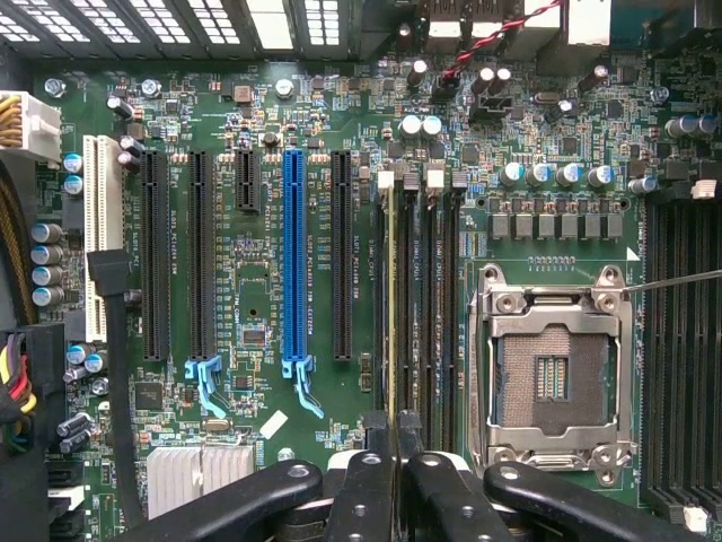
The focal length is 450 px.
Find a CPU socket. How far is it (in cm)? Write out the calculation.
Location: (549, 352)
Edge pixels: (469, 374), (631, 376)
Apparent size = sqrt((631 - 469)^2 + (376 - 374)^2) = 162 px
Physical size ≈ 7.6 cm
Distance = focal length * physical size / apparent size = 450 * 7.6 / 162 = 21.1 cm
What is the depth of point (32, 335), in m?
0.18
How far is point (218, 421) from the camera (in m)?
0.20
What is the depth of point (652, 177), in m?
0.20
